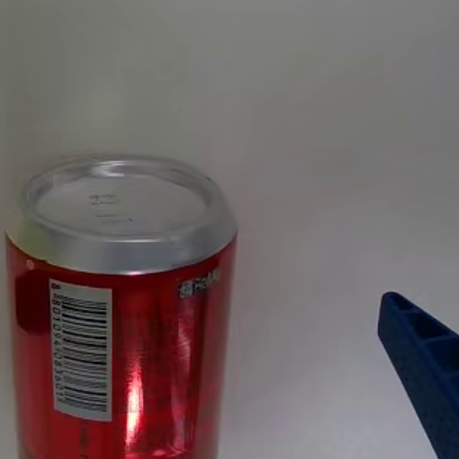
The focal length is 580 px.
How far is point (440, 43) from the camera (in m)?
0.140
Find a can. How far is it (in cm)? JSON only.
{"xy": [120, 303], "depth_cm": 11.3}
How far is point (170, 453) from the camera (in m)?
0.129
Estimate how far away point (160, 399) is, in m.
0.123
